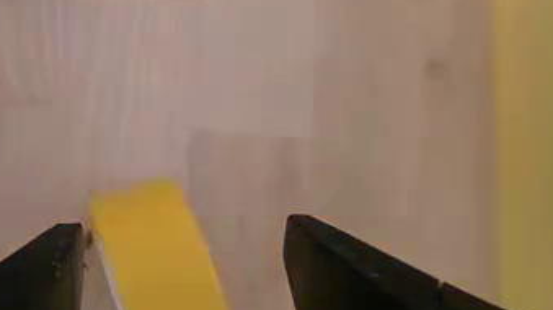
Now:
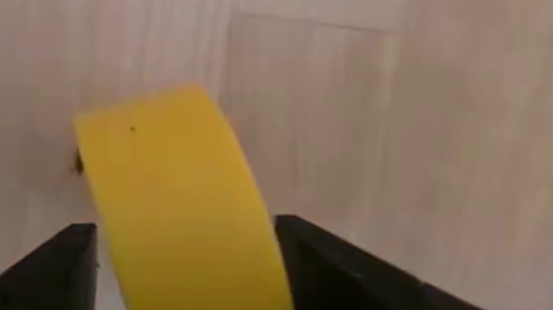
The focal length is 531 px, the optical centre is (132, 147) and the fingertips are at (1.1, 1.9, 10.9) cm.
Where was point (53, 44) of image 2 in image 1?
[68, 158]
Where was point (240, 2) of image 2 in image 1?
[195, 125]
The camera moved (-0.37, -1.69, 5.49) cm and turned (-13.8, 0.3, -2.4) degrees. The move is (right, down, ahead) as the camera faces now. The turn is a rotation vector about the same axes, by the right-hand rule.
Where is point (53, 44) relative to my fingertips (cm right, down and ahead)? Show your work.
In image 1: (68, 158)
Lens distortion: small
With the camera's turn undone = (68, 158) rotated by (13.8, -0.3, 2.4) degrees = (66, 25)
Parallax in y = 25 − 44 = -19 px
Pixels from centre = 25 − 147 = -122 px
Depth = (focal length × move down − pixels from centre × move ahead) / parallax = (531 × (-1.69) − (-122) × 5.49) / (-19) = (-897.39 − (-669.78)) / (-19) = -227.61 / (-19) = 12.0 cm
Right of the camera = (x − centre x) × depth / focal length = (53 − 132) × 12.0 / 531 = -1.8 cm
Down from the camera = (y − centre y) × depth / focal length = (44 − 147) × 12.0 / 531 = -2.3 cm
From the fingertips = (right, down, depth) − fingertips = (-1.8, -2.3, 12.0) − (1.1, 1.9, 10.9) = (-2.9, -4.2, 1.1) cm
Between the fingers? no
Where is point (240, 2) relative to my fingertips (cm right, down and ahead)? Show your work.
In image 1: (195, 125)
Lens distortion: small
With the camera's turn undone = (195, 125) rotated by (13.8, -0.3, 2.4) degrees = (198, -4)
Parallax in x = 198 − 240 = -42 px
Pixels from centre = 198 − 132 = 66 px
Depth = (focal length × move right − pixels from centre × move ahead) / parallax = (531 × (-0.37) − 66 × 5.49) / (-42) = (-196.47 − 362.34) / (-42) = -558.81 / (-42) = 13.3 cm
Right of the camera = (x − centre x) × depth / focal length = (240 − 132) × 13.3 / 531 = 2.7 cm
Down from the camera = (y − centre y) × depth / focal length = (2 − 147) × 13.3 / 531 = -3.6 cm
From the fingertips = (right, down, depth) − fingertips = (2.7, -3.6, 13.3) − (1.1, 1.9, 10.9) = (1.6, -5.5, 2.4) cm
Between the fingers? no
